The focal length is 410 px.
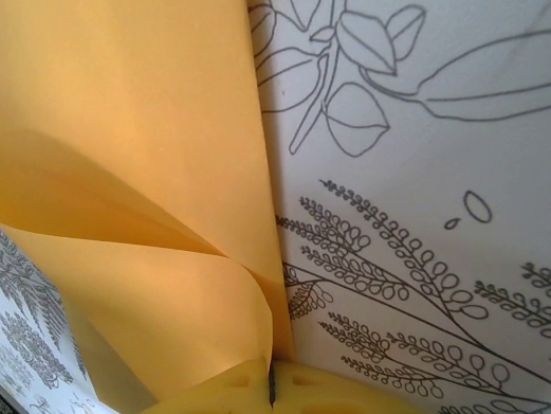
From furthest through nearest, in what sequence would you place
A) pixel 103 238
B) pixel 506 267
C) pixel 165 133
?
pixel 103 238 → pixel 165 133 → pixel 506 267

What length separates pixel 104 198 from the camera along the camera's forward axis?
10.0 cm

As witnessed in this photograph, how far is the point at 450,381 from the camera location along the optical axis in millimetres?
65

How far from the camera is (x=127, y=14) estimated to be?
0.071m

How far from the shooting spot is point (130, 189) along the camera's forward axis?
0.091 metres

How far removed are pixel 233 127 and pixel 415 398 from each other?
0.056 metres

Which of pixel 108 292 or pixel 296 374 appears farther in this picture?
pixel 108 292

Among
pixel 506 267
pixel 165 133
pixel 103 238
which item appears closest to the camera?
pixel 506 267

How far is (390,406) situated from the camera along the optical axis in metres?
0.069

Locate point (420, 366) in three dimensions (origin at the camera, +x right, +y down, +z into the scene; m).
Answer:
(0.024, 0.026, 0.067)

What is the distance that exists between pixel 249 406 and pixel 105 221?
60 millimetres

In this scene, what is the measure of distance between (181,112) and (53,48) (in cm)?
3.7

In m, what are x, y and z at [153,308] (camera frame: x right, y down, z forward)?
(-0.031, 0.026, 0.104)

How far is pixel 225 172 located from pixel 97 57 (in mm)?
35

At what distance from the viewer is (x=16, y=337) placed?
22.3cm

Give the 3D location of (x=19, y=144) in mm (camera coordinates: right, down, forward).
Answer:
(-70, -17, 111)

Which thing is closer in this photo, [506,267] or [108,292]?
[506,267]

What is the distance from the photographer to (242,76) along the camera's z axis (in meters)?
0.063

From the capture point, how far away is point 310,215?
67 mm

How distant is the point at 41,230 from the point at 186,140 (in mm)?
62

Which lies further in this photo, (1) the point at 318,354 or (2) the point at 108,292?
(2) the point at 108,292

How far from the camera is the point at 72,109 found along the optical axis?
9.2cm

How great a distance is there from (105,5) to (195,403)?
7.1 centimetres
